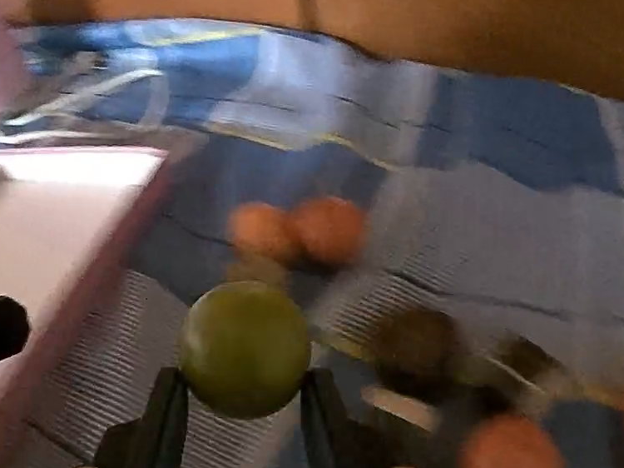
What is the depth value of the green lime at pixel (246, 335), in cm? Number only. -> 11.1
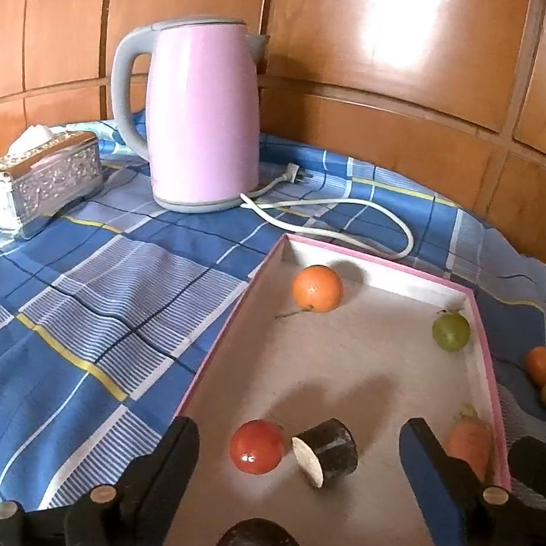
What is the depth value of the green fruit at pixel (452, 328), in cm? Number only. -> 27.3
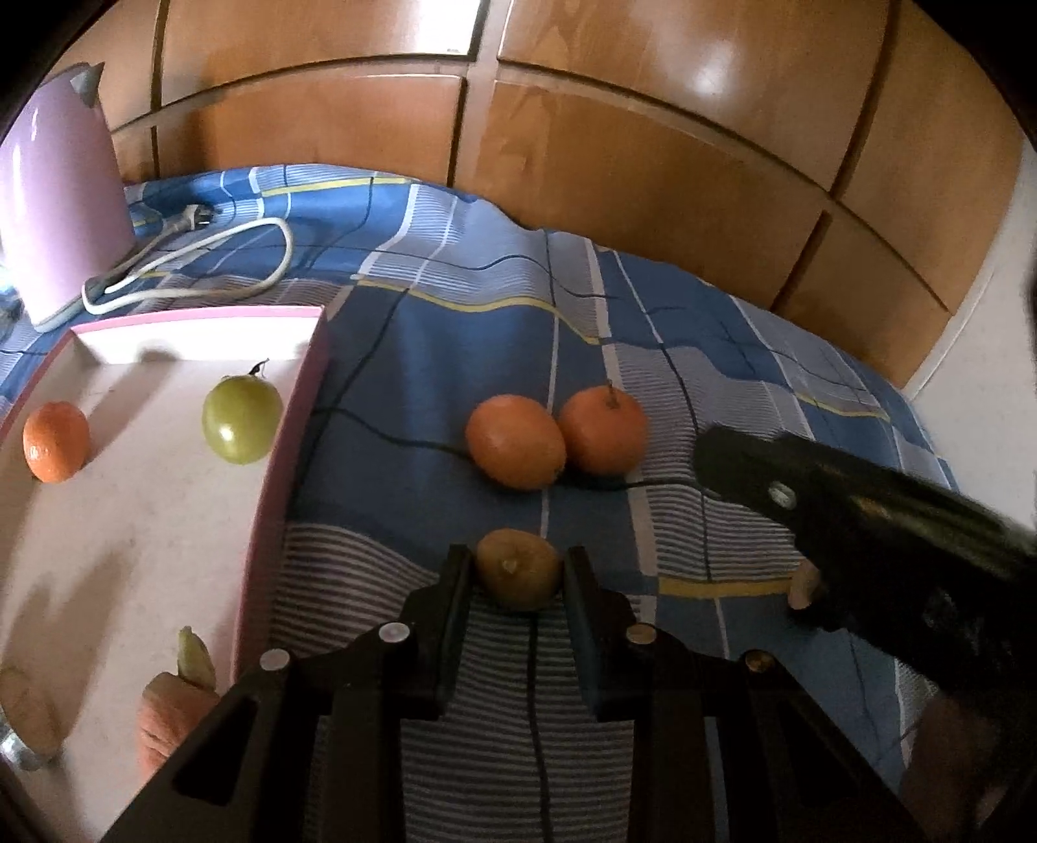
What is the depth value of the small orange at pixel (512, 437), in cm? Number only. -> 14.2
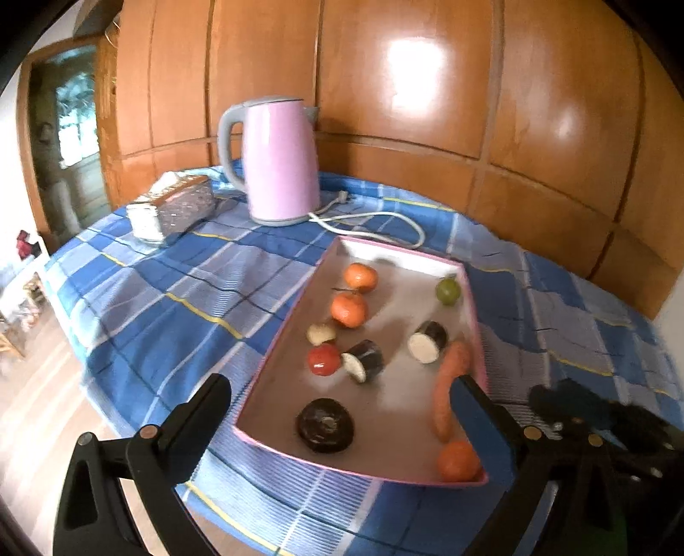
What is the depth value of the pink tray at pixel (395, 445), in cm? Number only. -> 18.4
